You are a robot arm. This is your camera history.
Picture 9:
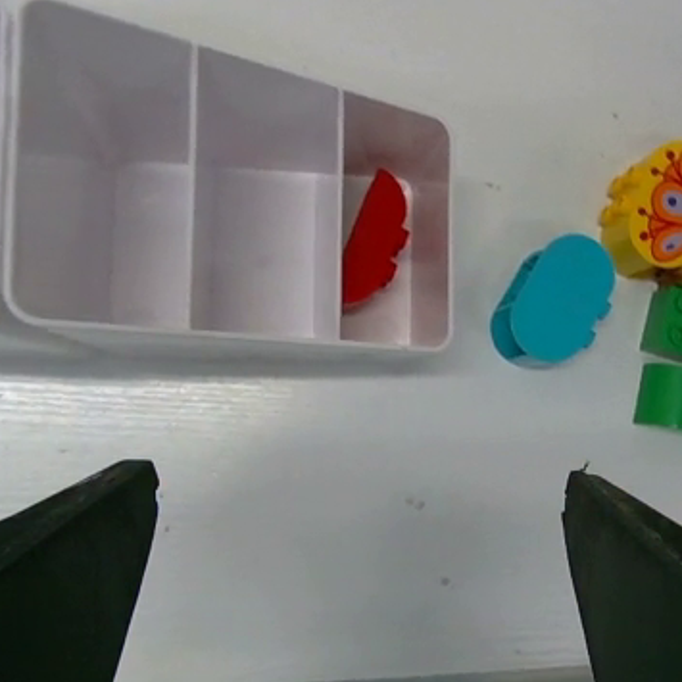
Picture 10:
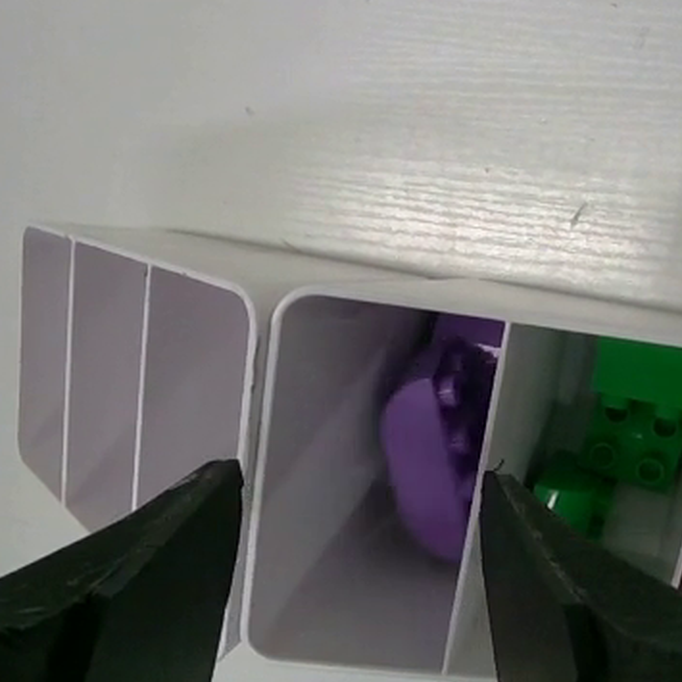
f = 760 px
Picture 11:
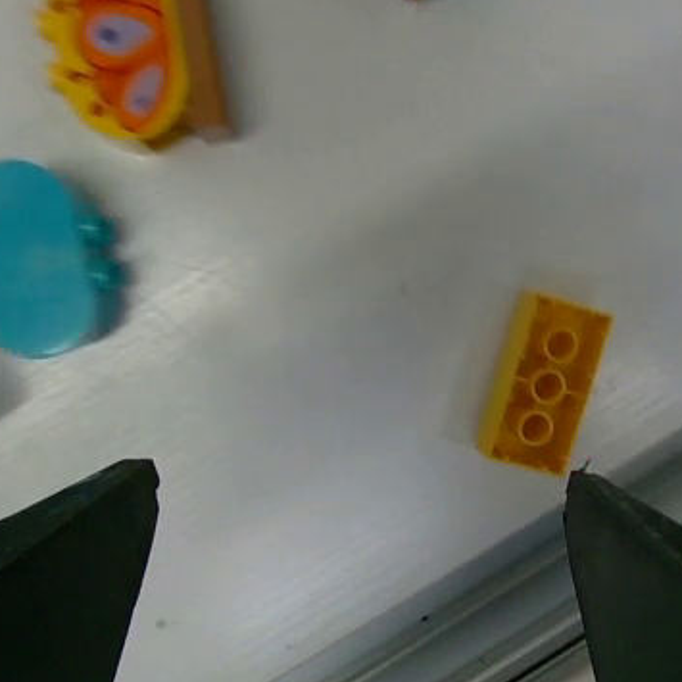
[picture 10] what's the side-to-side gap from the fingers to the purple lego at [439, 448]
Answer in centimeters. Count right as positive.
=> 2.2
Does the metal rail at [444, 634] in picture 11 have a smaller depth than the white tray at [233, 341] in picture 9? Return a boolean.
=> False
